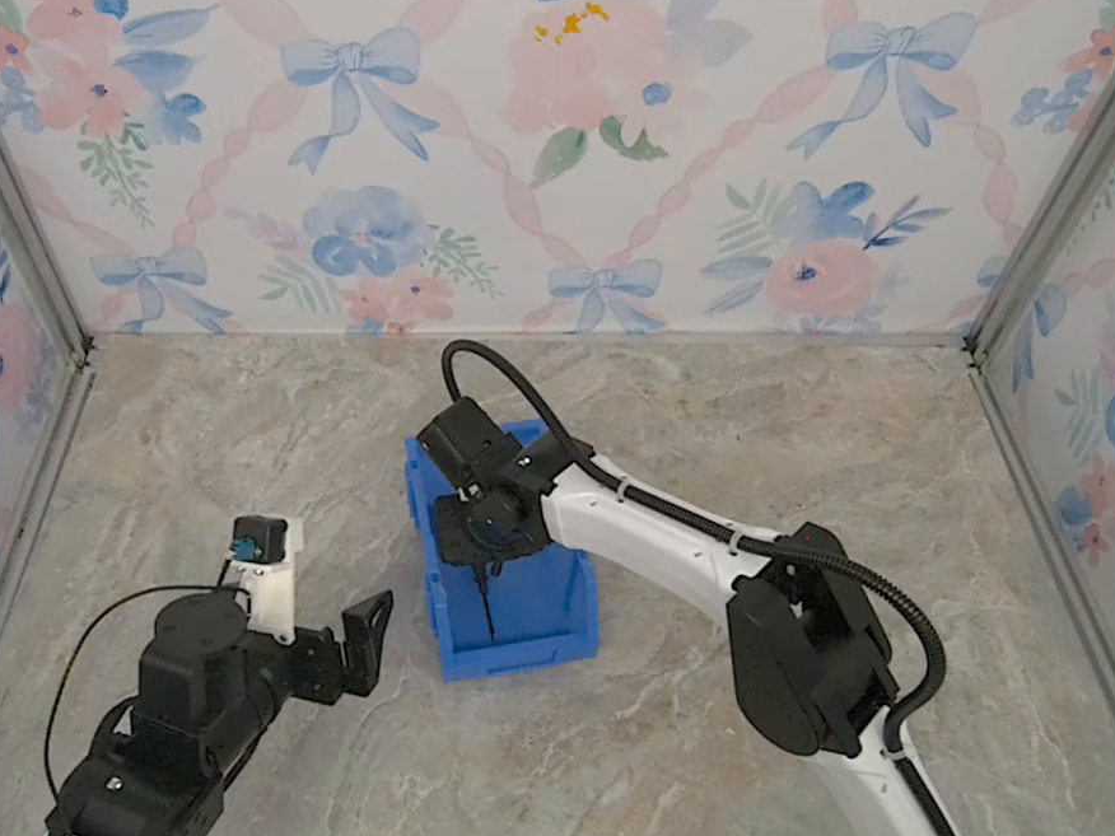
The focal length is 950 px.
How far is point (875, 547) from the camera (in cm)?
103.2
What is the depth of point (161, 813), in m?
0.558
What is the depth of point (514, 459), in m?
0.750
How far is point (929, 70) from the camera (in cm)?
97.7
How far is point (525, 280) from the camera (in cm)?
118.9
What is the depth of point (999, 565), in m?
1.018
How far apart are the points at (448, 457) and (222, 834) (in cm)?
39.5
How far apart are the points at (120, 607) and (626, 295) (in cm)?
78.2
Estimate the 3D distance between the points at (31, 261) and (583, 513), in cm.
78.8
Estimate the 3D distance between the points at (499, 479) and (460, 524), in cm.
17.1
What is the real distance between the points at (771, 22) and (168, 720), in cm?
84.0
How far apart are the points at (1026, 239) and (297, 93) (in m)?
0.858
